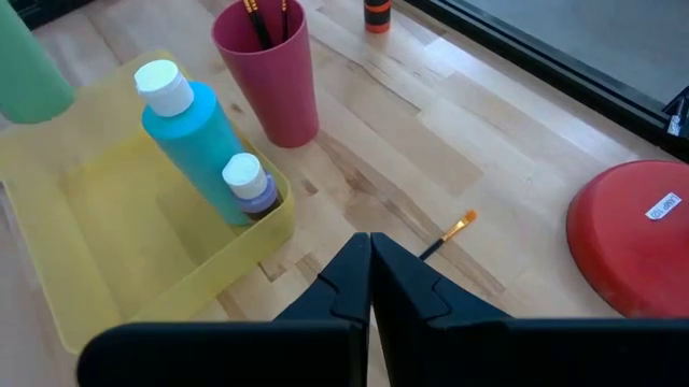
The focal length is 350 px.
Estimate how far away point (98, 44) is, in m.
0.497
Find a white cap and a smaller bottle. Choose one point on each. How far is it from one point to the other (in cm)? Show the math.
White cap: at (164, 87), depth: about 19.7 cm
Smaller bottle: at (250, 182), depth: about 23.4 cm
Offset across the image: about 6.6 cm
Depth offset = 23.4 - 19.7 = 3.7 cm
Distance = sqrt(offset across the image^2 + depth offset^2) = sqrt(6.6^2 + 3.7^2) = 7.6 cm
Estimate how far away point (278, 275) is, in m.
0.305
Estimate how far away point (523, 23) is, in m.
1.686
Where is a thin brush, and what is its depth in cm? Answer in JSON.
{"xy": [469, 216], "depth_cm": 31.4}
